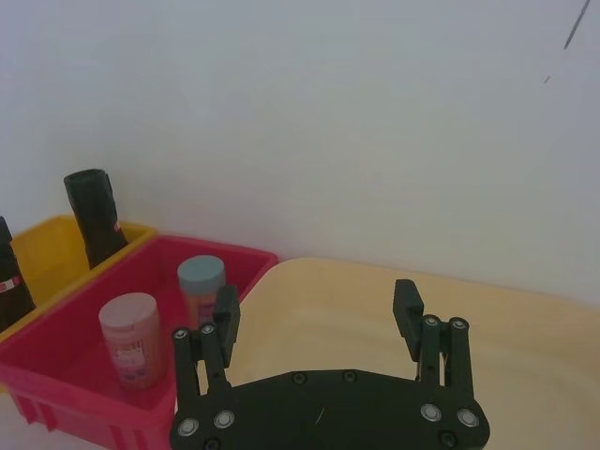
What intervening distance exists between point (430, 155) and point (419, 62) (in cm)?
8.4

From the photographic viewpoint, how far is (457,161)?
34.1cm

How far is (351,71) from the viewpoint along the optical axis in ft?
1.122

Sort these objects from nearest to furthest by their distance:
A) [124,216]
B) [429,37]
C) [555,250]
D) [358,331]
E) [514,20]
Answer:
1. [514,20]
2. [429,37]
3. [555,250]
4. [358,331]
5. [124,216]

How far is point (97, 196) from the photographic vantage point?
427mm

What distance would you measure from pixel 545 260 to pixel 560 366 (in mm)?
109

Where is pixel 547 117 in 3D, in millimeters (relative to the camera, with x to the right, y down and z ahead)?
(200, -87, 296)

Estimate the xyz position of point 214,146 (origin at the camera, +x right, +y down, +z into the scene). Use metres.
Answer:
(-0.104, -0.093, 0.435)

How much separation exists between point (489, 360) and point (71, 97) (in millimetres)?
584

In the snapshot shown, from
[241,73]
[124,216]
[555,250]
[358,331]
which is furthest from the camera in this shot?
[124,216]

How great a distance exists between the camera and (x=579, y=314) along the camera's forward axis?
34.6cm

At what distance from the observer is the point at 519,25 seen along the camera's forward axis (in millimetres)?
276

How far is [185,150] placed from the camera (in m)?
0.450

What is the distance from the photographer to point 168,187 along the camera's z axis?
481 mm

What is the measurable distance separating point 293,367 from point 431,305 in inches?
6.37

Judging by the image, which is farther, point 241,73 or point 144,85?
point 144,85

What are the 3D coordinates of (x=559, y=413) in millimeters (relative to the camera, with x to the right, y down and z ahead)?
(228, 167, 323)

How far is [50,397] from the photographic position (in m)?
0.267

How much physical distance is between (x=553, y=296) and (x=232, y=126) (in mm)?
378

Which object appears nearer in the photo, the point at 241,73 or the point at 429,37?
the point at 429,37

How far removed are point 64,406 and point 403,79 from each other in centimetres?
37.4

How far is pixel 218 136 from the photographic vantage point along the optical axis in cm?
42.8

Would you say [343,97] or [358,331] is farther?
[358,331]
